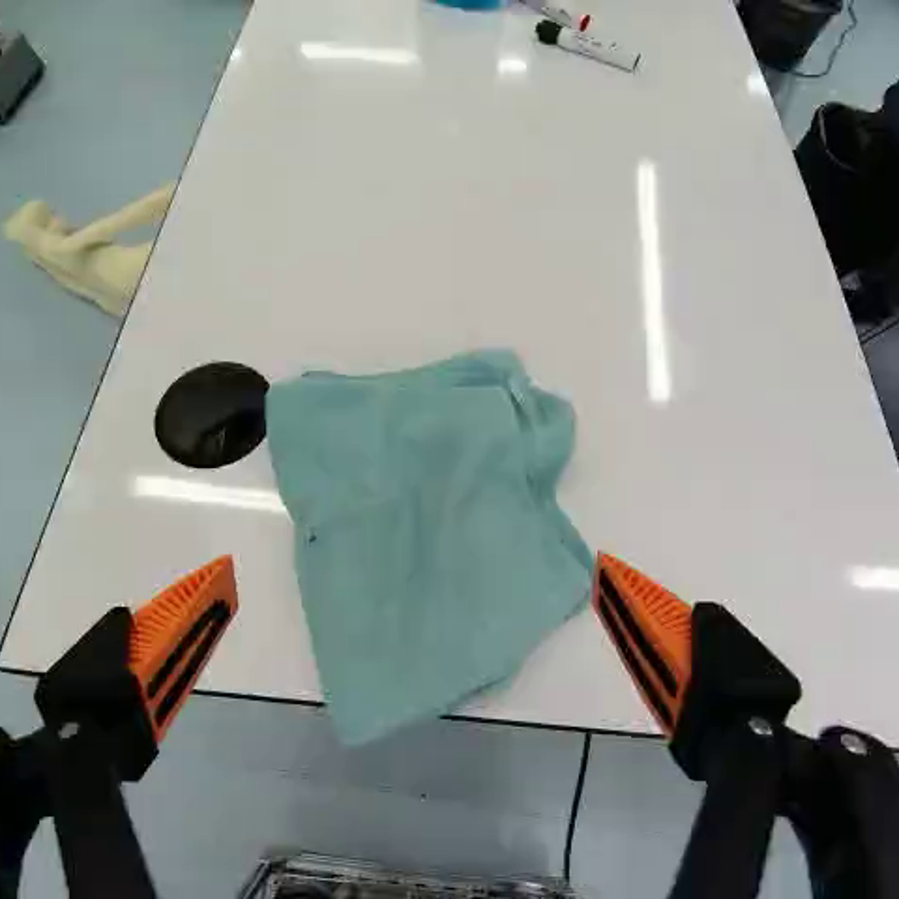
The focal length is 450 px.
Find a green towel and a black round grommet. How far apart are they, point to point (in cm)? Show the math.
Green towel: at (442, 560), depth ≈ 25.8 cm
Black round grommet: at (210, 416), depth ≈ 33.5 cm
Difference across the image ≈ 19.2 cm
Depth difference = 33.5 - 25.8 = 7.7 cm
Straight-line distance = √(difference across the image² + depth difference²) = √(19.2² + 7.7²) = 20.7 cm
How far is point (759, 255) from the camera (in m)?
0.388
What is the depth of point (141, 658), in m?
0.119
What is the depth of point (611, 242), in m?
0.394
